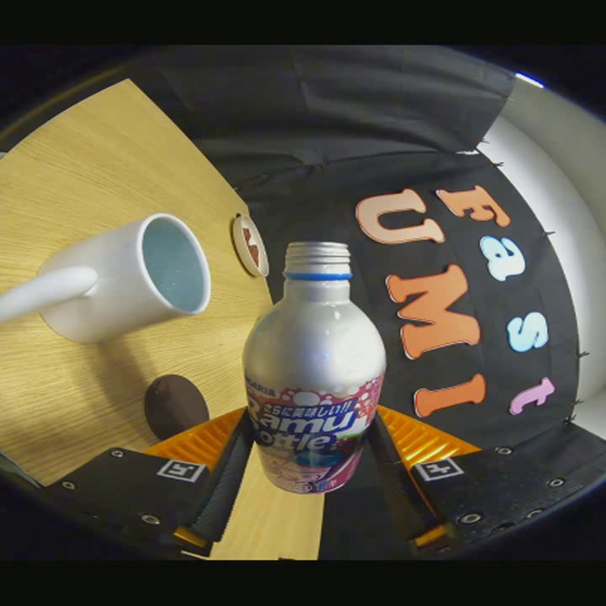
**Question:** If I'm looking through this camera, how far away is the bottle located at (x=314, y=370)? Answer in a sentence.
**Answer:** From the viewpoint of this photo, the bottle located at (x=314, y=370) is 10.0cm away.

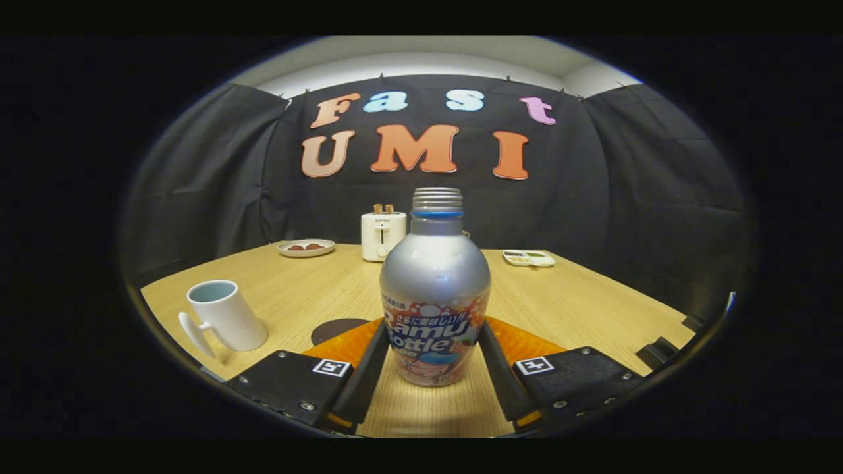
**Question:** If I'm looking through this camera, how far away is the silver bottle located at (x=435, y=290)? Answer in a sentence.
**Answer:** From the viewpoint of this photo, the silver bottle located at (x=435, y=290) is 10.3cm away.

